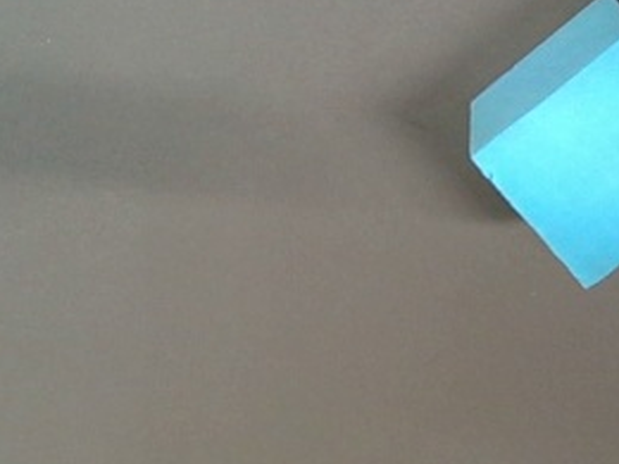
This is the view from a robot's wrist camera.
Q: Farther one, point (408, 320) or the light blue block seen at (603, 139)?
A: Point (408, 320)
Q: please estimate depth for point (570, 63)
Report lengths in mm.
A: About 272 millimeters
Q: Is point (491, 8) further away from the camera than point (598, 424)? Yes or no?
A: No
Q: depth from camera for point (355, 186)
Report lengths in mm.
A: About 346 millimeters
